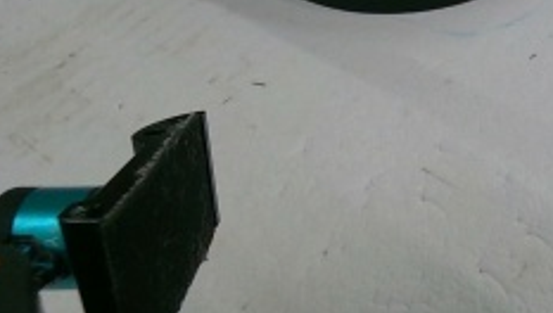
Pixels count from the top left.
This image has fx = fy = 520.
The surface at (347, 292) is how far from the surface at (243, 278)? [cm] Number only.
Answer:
3.1
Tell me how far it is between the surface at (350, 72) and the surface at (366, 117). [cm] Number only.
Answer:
2.6
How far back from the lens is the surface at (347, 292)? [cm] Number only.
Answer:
14.3
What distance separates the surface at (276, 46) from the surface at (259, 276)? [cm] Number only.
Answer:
10.7
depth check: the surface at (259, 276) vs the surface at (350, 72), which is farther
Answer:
surface at (350, 72)
